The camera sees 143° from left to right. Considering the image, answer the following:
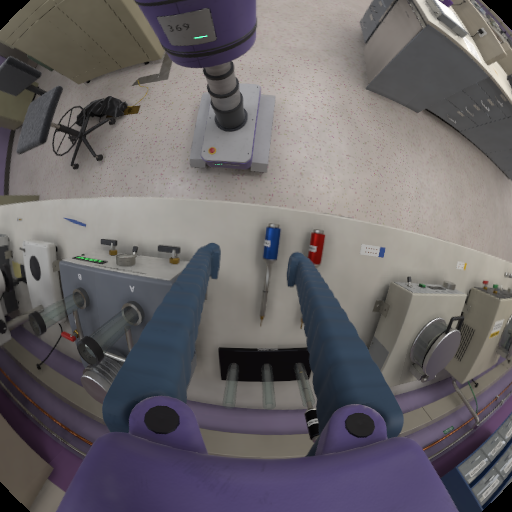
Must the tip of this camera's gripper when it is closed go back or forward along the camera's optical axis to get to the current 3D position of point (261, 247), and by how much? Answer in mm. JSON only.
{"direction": "forward", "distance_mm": 154}

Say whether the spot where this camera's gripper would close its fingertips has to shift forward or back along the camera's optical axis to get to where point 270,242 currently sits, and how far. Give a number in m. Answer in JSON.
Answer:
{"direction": "forward", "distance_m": 0.120}

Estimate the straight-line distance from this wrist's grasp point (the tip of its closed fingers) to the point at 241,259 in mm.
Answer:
162

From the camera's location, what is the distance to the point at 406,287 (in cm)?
40.9

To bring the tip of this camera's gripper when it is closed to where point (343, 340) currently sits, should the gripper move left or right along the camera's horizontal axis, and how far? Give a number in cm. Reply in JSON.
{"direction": "right", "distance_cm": 4.7}

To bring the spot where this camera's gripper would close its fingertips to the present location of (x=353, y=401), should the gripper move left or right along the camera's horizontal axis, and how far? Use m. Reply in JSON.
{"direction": "right", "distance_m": 0.036}

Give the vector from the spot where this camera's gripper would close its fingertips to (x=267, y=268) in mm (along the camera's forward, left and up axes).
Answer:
(141, -28, -15)

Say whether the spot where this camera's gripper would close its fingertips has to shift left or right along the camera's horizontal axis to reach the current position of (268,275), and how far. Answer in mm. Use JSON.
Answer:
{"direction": "right", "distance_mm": 30}

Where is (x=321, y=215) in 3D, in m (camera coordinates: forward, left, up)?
(0.443, -0.148, 0.092)

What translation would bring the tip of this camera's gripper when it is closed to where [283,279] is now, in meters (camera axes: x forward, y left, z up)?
(0.168, -0.066, -0.042)

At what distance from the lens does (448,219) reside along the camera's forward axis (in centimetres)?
135.5

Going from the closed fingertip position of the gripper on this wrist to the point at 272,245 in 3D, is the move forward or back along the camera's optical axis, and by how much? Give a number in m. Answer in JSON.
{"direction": "forward", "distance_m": 0.121}

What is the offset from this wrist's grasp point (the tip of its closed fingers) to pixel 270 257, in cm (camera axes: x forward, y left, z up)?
(12.6, -3.3, 0.9)

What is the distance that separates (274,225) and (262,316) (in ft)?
0.690

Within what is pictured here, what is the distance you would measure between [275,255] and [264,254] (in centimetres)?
2.3

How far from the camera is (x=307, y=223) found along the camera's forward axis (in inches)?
17.58

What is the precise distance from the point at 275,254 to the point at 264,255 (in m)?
0.023

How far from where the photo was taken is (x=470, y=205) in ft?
4.324

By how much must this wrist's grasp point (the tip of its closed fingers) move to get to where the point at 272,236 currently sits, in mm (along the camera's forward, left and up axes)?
(117, -37, 52)

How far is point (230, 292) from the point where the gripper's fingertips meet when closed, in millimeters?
197
